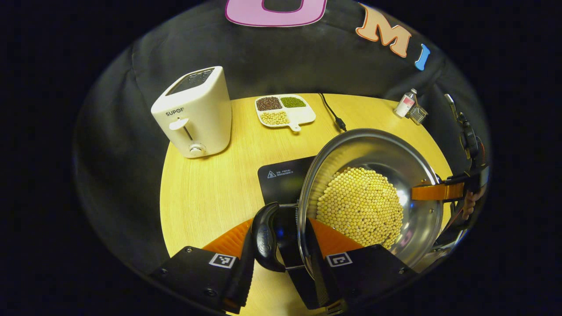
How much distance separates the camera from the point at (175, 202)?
19.9 cm
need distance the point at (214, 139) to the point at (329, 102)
39.0 cm
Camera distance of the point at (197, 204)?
20.8 cm
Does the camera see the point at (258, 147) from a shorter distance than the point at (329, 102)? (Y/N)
Y
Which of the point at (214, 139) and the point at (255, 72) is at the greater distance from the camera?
the point at (255, 72)
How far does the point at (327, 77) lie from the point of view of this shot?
38.2 cm
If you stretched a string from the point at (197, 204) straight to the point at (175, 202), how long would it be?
5.1 cm
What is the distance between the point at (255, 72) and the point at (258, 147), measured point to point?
25.9 cm
